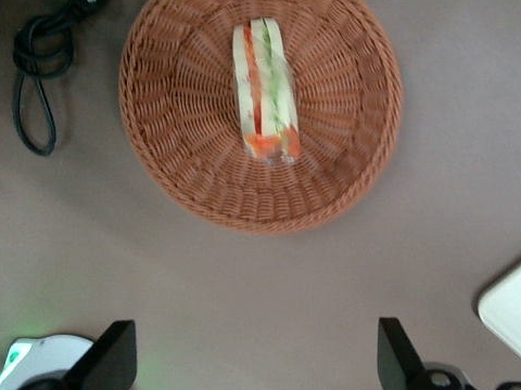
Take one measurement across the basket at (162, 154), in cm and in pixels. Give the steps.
Actual size ≈ 29.0 cm
Edge pixels: (140, 13), (379, 172)
Size in pixels = √((379 − 140)² + (172 − 13)²) = 287 px
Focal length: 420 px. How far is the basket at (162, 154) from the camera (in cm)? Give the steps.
Distance from the camera = focal length × actual size / size in pixels = 420 × 29.0 / 287 = 42.4 cm
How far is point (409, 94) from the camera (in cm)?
48.1
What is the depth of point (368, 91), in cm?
45.9
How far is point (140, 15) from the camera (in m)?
0.412
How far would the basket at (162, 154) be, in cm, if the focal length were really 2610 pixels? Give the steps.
Distance from the camera = focal length × actual size / size in pixels = 2610 × 29.0 / 287 = 263.7 cm
